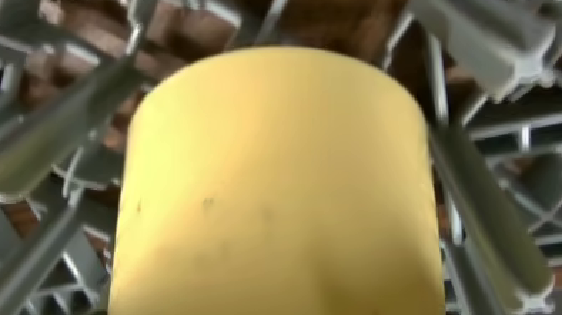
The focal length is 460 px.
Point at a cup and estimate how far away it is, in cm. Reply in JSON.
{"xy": [280, 224], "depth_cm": 7.2}
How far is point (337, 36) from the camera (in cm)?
16.6
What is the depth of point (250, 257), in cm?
7.0
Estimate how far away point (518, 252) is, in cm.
10.0
